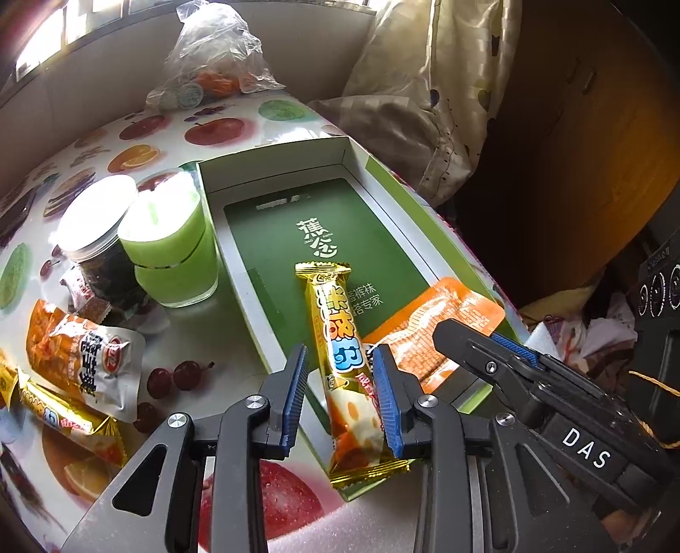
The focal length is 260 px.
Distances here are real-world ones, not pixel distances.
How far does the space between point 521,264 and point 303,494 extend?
2.974 ft

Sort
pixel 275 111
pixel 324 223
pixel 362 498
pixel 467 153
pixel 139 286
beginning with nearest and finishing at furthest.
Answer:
pixel 362 498 < pixel 139 286 < pixel 324 223 < pixel 275 111 < pixel 467 153

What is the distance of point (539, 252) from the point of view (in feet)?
2.134

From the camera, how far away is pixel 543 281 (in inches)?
26.36

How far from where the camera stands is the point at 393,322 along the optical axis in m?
0.153

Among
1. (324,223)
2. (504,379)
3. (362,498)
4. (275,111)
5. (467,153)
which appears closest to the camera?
(504,379)

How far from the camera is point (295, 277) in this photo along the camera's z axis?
0.177m

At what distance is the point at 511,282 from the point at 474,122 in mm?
580

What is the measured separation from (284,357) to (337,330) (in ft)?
0.129

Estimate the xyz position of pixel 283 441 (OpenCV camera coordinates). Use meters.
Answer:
(-0.016, 0.047, 0.068)

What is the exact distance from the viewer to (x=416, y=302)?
156 millimetres

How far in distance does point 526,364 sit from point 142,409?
20.1 centimetres

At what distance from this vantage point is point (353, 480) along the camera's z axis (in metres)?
0.089

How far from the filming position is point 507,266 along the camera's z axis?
0.774 meters

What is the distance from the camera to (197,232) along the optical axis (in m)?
0.123

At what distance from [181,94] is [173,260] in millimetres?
386

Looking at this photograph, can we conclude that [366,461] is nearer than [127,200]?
Yes

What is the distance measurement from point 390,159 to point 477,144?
218mm

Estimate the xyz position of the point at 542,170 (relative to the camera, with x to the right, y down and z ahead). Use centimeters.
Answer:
(60.0, -33.8, 53.3)

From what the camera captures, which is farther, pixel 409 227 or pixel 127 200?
pixel 409 227

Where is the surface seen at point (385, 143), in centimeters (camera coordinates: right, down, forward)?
(10.4, -31.3, 50.8)

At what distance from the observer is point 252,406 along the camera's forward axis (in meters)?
0.075

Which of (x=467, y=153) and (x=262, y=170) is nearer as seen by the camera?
(x=262, y=170)
